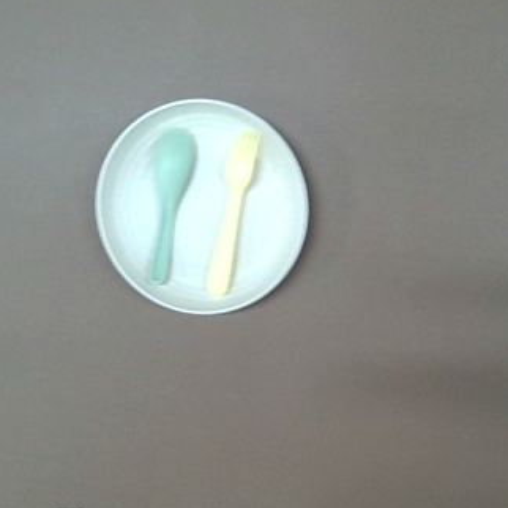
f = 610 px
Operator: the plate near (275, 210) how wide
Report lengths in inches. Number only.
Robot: 8.0
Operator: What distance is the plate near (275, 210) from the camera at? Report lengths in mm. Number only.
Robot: 588
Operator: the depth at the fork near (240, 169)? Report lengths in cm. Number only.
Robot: 57.6
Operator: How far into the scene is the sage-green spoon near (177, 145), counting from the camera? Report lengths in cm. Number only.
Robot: 57.8
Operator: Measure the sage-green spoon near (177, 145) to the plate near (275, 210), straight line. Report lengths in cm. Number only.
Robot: 11.0
